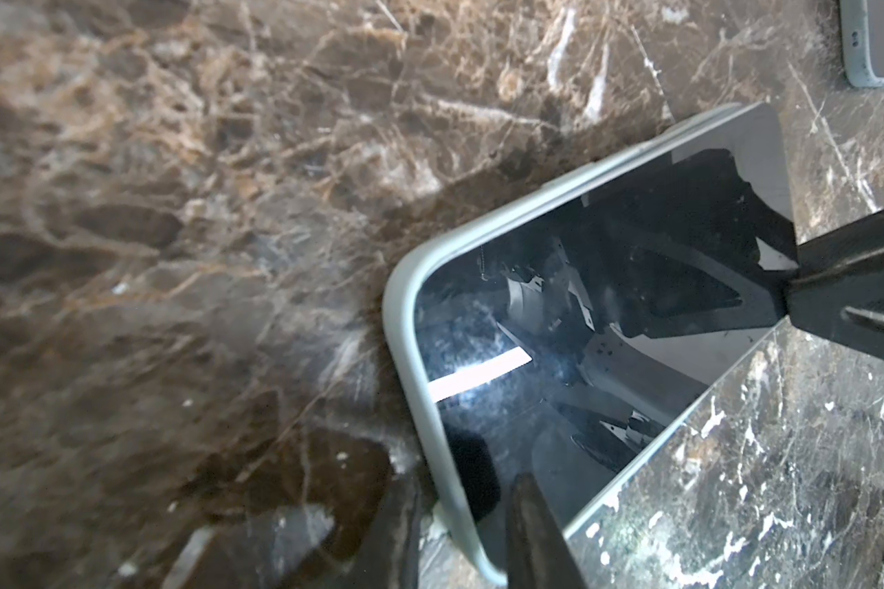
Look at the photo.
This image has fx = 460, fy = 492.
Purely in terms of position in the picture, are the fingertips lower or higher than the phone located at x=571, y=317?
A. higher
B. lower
B. lower
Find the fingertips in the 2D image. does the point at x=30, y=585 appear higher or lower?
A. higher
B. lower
B. lower
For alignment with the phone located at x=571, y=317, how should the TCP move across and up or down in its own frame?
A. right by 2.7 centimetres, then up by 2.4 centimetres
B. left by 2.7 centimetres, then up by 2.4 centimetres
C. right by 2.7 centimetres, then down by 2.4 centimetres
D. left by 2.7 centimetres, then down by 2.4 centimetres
A. right by 2.7 centimetres, then up by 2.4 centimetres
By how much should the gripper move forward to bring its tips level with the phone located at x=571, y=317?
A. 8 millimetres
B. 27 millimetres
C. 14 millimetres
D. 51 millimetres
B. 27 millimetres
